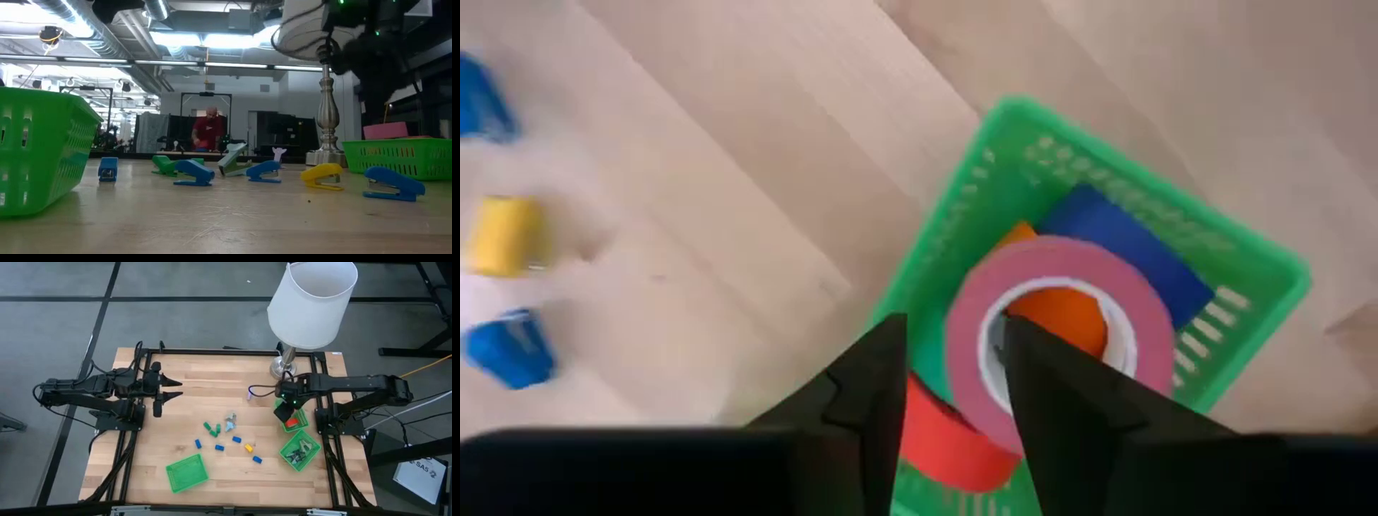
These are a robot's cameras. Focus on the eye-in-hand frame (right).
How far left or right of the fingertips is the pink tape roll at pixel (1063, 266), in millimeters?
right 29 mm
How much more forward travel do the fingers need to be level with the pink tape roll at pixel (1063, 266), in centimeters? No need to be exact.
roughly 2 cm
